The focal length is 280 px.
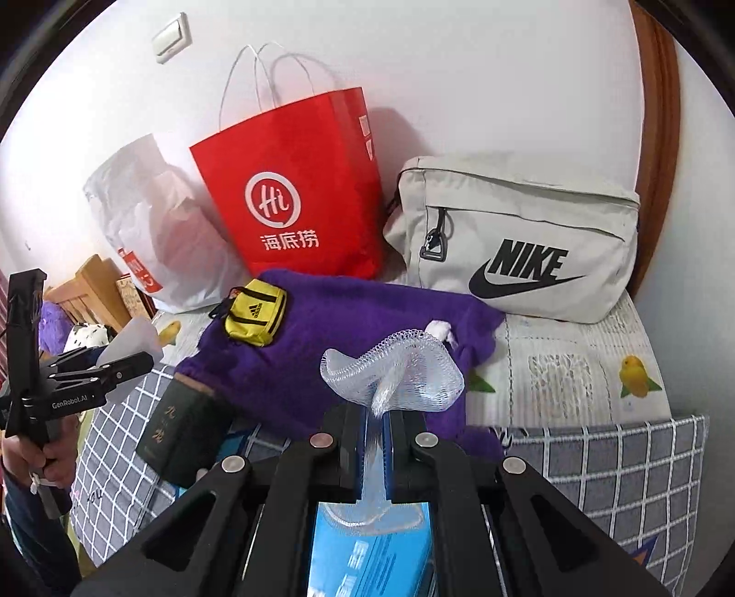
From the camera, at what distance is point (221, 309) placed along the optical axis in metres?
0.375

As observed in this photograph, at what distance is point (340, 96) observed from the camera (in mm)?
248

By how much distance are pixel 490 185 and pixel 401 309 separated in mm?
188

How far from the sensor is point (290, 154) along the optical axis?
28.3 centimetres

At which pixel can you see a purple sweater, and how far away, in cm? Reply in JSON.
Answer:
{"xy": [348, 331], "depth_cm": 35.9}

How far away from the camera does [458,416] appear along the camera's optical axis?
23.0 cm

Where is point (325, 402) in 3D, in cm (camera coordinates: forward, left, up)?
(29.3, 5.2, -9.7)

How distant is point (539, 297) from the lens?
0.294m

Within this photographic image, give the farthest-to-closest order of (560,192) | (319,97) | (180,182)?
1. (180,182)
2. (560,192)
3. (319,97)

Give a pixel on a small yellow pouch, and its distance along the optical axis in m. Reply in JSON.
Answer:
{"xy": [255, 316], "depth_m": 0.378}

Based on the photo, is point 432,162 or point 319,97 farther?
point 432,162

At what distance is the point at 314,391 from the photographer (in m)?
0.303

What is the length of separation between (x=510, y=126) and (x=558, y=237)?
201 millimetres

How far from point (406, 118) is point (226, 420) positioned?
0.470 meters

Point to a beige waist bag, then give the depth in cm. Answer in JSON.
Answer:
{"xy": [519, 239], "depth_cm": 27.6}

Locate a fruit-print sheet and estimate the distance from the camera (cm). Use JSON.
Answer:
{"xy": [573, 367], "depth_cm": 26.3}

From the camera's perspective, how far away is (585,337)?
0.287 metres

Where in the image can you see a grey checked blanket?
(633, 468)

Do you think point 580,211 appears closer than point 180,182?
Yes

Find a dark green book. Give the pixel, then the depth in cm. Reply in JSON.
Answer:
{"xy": [179, 432], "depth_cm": 22.4}

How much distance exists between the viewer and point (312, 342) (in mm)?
356

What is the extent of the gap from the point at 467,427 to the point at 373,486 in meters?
0.147

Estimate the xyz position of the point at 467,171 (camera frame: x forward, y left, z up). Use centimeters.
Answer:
(27.8, -10.6, 15.9)
